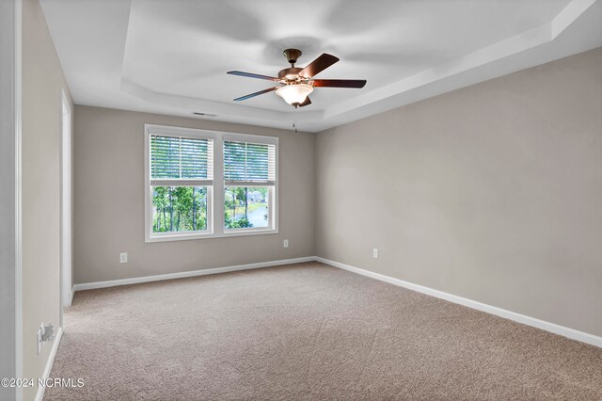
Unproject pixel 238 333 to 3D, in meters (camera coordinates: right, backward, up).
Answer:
(-0.54, -3.04, -1.16)

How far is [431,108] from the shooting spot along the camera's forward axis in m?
4.15

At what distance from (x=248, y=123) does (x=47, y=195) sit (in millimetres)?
3454

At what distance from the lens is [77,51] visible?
9.11 ft

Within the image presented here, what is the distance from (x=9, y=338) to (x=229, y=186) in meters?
4.08

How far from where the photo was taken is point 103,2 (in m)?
2.10

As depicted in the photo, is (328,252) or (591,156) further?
(328,252)

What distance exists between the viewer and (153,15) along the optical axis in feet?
8.27

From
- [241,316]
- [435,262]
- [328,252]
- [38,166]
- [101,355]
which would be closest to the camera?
[38,166]

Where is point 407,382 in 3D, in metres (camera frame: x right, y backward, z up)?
(0.69, -2.24, -1.17)

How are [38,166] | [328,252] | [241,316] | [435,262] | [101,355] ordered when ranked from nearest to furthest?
[38,166] < [101,355] < [241,316] < [435,262] < [328,252]

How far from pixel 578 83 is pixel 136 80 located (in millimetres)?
4276

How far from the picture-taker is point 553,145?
3.05m

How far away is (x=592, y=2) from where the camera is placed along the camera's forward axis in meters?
2.15

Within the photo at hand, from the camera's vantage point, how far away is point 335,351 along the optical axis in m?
2.69

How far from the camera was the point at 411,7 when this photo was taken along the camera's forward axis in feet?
8.00

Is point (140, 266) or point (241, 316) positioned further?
point (140, 266)

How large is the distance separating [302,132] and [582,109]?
400 cm

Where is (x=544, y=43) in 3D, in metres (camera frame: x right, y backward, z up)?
(1.88, -2.70, 1.21)

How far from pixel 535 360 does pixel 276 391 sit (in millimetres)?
1898

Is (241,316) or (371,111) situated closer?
(241,316)

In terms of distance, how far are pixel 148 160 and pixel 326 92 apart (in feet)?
8.45

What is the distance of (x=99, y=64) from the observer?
3.07 meters
